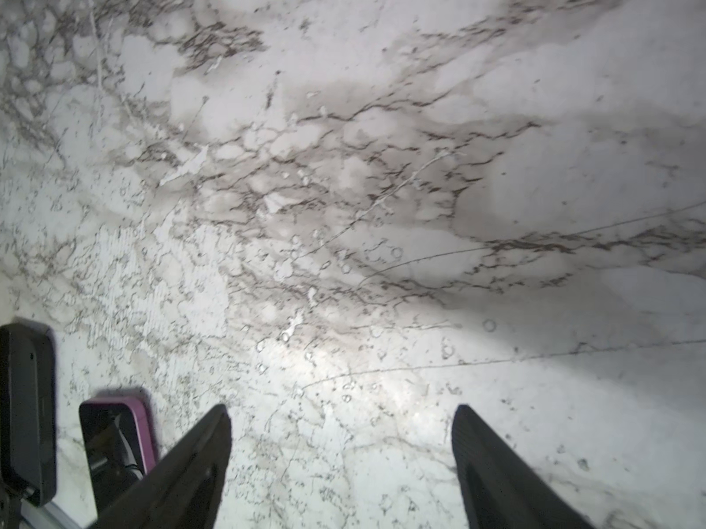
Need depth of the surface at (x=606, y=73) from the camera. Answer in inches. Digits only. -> 4.8
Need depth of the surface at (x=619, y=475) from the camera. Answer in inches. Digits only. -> 5.2
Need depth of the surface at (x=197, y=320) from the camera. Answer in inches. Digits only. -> 7.8
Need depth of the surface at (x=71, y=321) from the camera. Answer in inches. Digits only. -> 9.6
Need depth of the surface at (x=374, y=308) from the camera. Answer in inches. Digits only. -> 6.3
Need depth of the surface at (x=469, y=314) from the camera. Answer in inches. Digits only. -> 5.7
